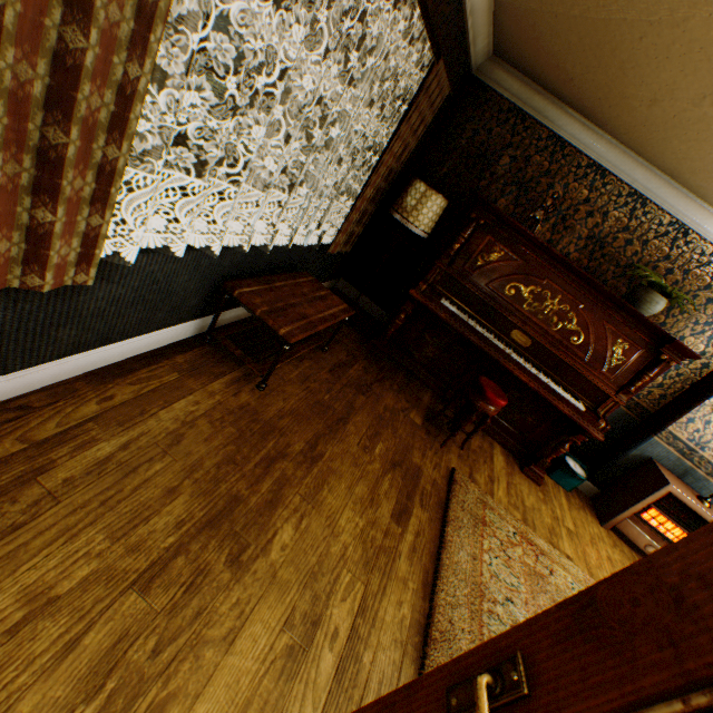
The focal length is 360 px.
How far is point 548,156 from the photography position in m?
4.04

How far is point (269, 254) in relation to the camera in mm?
2930

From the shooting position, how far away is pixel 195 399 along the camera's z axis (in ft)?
7.59

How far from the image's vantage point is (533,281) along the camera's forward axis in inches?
147

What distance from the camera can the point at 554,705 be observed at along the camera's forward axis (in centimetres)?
63

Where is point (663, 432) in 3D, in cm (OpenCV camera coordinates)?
(363, 90, 421)

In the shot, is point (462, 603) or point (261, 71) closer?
point (462, 603)

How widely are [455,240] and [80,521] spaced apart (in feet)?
12.5

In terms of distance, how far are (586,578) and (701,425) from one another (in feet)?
7.83

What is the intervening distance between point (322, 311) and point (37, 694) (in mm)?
2513

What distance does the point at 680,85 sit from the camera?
2404 mm

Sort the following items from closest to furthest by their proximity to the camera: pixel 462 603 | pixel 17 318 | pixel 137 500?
1. pixel 17 318
2. pixel 137 500
3. pixel 462 603

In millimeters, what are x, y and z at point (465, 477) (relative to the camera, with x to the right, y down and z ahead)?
(1019, 1134, 3346)

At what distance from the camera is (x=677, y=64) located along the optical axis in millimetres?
2254

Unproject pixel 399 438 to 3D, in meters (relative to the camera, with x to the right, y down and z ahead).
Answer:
(0.39, 0.75, 3.28)

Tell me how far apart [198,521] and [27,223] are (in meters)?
1.42

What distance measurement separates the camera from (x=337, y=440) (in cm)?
278

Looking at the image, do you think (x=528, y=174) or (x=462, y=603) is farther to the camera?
(x=528, y=174)

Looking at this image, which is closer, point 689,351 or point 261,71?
point 689,351

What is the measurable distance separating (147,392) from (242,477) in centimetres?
77

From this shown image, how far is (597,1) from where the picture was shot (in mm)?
2234

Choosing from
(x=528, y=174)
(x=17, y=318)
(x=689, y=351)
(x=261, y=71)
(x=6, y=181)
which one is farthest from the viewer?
(x=261, y=71)

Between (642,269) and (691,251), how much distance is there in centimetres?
45
